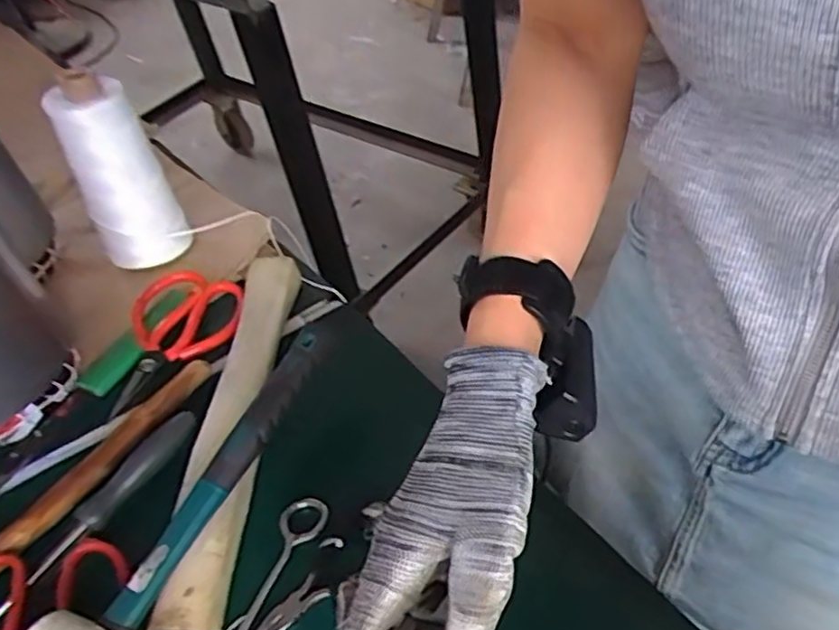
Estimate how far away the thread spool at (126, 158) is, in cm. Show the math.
Endpoints: (68, 70), (159, 266)
Physical size ≈ 20.2 cm
Size in pixels = sqrt((159 - 68)^2 + (266 - 70)^2) = 216 px
Focal length ≈ 690 px
Distance = focal length * physical size / size in pixels = 690 * 20.2 / 216 = 64.5 cm
